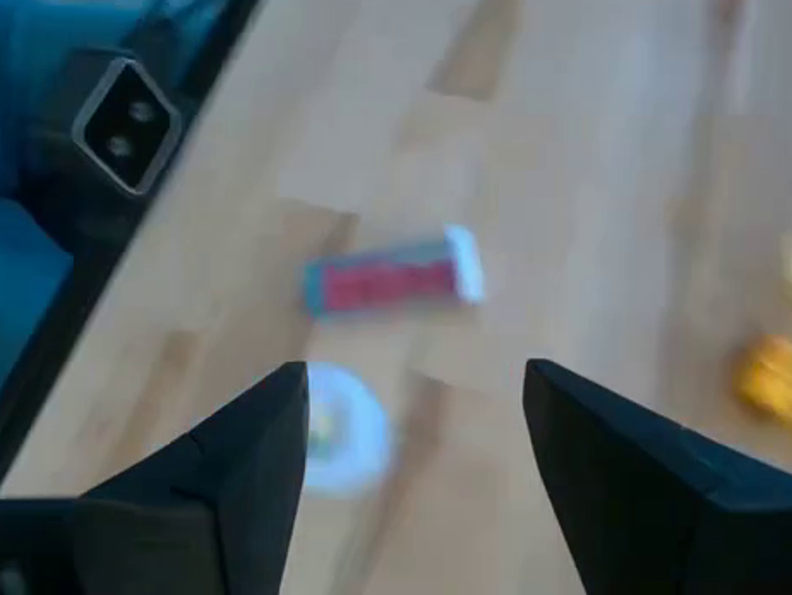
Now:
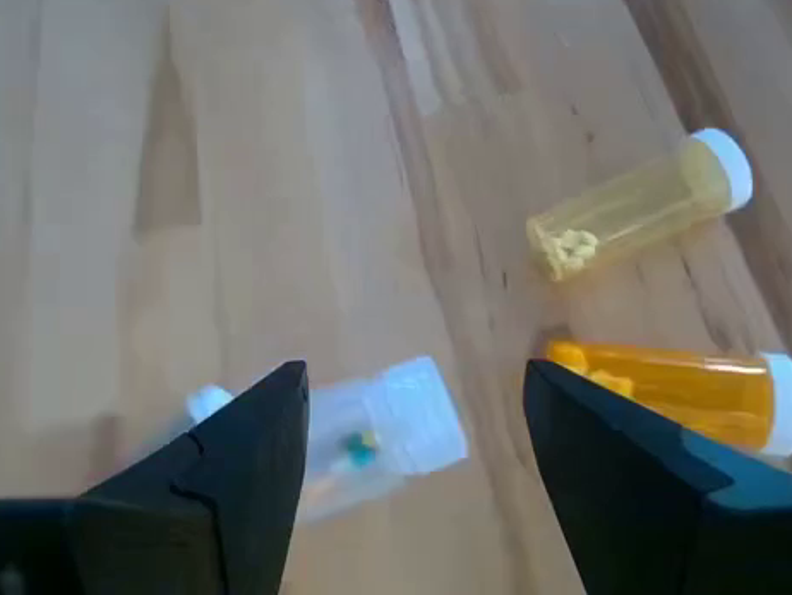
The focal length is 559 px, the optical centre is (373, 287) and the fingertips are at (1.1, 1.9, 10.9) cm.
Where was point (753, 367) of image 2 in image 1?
out of view
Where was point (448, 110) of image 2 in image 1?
[754, 117]
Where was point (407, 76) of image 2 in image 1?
[729, 75]
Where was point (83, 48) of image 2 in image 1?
out of view
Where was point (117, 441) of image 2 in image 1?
[348, 236]
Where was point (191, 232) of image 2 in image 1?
[479, 105]
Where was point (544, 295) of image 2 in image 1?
[774, 298]
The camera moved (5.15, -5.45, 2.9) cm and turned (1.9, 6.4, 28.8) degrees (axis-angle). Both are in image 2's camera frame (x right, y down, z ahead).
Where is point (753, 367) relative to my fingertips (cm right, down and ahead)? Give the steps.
Same point in image 1: out of view, so can't triangulate
Depth ≈ 14.5 cm
Right of the camera = (x - centre x) · depth / focal length = (753 - 373) · 14.5 / 559 = 9.9 cm
Down from the camera = (y - centre y) · depth / focal length = (367 - 287) · 14.5 / 559 = 2.1 cm
From the fingertips = (right, down, depth) - fingertips = (9.9, 2.1, 14.5) - (1.1, 1.9, 10.9) = (8.8, 0.2, 3.6) cm
Between the fingers? no
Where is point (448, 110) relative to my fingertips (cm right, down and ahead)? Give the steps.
Same point in image 1: (754, 117)
Lens distortion: small
Corrected for the turn = (754, 117) rotated by (-1.9, -6.4, -28.8) degrees = (554, 9)
Shift in x = 554 - 448 = 106 px
Pixels from centre = 554 - 373 = 181 px
Depth = (focal length · move right - pixels from centre · move ahead) / shift = (559 · 5.15 - 181 · 2.9) / 106 = (2878.85 - 524.9) / 106 = 2353.95 / 106 = 22.2 cm
Right of the camera = (x - centre x) · depth / focal length = (448 - 373) · 22.2 / 559 = 3.0 cm
Down from the camera = (y - centre y) · depth / focal length = (110 - 287) · 22.2 / 559 = -7.0 cm
From the fingertips = (right, down, depth) - fingertips = (3.0, -7.0, 22.2) - (1.1, 1.9, 10.9) = (1.9, -8.9, 11.3) cm
Between the fingers? no
